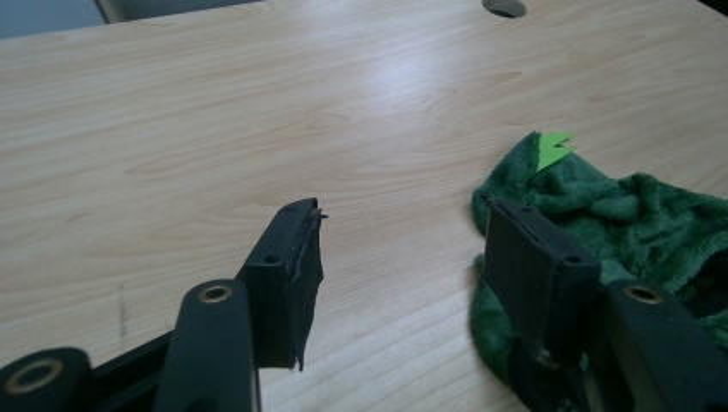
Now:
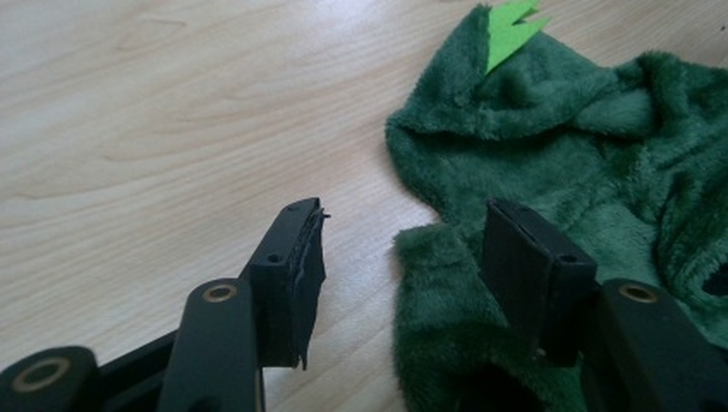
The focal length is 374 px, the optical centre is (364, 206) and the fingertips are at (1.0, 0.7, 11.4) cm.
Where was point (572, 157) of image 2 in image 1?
[587, 230]
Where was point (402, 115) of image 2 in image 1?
[483, 189]
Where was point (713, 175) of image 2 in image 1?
[675, 250]
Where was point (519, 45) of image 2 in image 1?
[557, 159]
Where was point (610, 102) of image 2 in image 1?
[613, 199]
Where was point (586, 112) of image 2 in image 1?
[597, 203]
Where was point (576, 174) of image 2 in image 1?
[589, 239]
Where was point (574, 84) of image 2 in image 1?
[589, 185]
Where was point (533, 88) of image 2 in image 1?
[564, 184]
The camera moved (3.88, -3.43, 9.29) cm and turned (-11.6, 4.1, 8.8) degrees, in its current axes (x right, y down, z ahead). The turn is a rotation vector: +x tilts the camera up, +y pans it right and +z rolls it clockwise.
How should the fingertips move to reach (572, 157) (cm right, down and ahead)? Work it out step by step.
Match in image 1: (587, 230)
Lens distortion: small
With the camera's turn undone = (587, 230) rotated by (11.6, -4.1, -8.8) degrees = (551, 123)
Shift in y = 123 - 157 = -34 px
Pixels from centre = 123 - 206 = -83 px
Depth = (focal length · move down - pixels from centre · move ahead) / shift = (374 · (-3.43) - (-83) · 9.29) / (-34) = (-1282.82 - (-771.07)) / (-34) = -511.75 / (-34) = 15.1 cm
Right of the camera = (x - centre x) · depth / focal length = (572 - 364) · 15.1 / 374 = 8.4 cm
Down from the camera = (y - centre y) · depth / focal length = (157 - 206) · 15.1 / 374 = -2.0 cm
From the fingertips = (right, down, depth) - fingertips = (8.4, -2.0, 15.1) - (1.0, 0.7, 11.4) = (7.4, -2.7, 3.7) cm
Is that point where the fingertips would close? no
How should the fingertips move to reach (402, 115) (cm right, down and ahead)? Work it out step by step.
Match in image 1: (483, 189)
Lens distortion: small
With the camera's turn undone = (483, 189) rotated by (11.6, -4.1, -8.8) degrees = (448, 96)
Shift in x = 448 - 402 = 46 px
Pixels from centre = 448 - 364 = 84 px
Depth = (focal length · move right - pixels from centre · move ahead) / shift = (374 · 3.88 - 84 · 9.29) / 46 = (1451.12 - 780.36) / 46 = 670.76 / 46 = 14.6 cm
Right of the camera = (x - centre x) · depth / focal length = (402 - 364) · 14.6 / 374 = 1.5 cm
Down from the camera = (y - centre y) · depth / focal length = (115 - 206) · 14.6 / 374 = -3.6 cm
From the fingertips = (right, down, depth) - fingertips = (1.5, -3.6, 14.6) - (1.0, 0.7, 11.4) = (0.5, -4.3, 3.2) cm
Is that point where the fingertips would close? no
